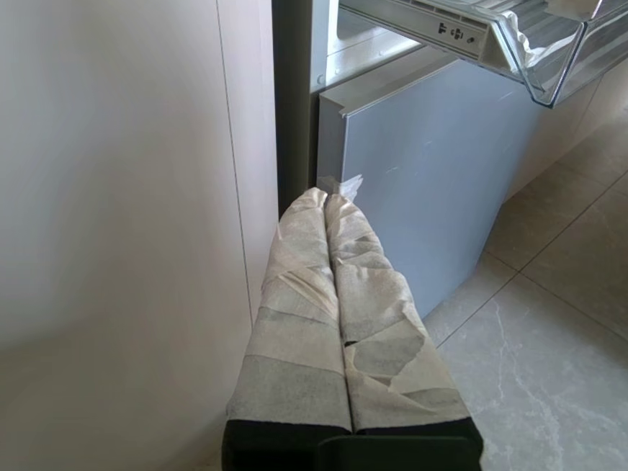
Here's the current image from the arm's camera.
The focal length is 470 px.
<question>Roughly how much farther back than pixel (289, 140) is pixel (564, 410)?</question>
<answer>That's about 50.2 centimetres.</answer>
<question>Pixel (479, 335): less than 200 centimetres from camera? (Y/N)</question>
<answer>Y</answer>
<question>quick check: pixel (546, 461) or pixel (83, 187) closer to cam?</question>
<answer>That would be pixel (83, 187).</answer>
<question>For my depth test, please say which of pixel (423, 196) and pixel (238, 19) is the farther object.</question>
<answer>Pixel (423, 196), I'd say.</answer>
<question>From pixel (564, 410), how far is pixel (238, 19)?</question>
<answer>Close to 111.8 centimetres.</answer>
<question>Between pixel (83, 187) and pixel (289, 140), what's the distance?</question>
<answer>27.8 centimetres</answer>
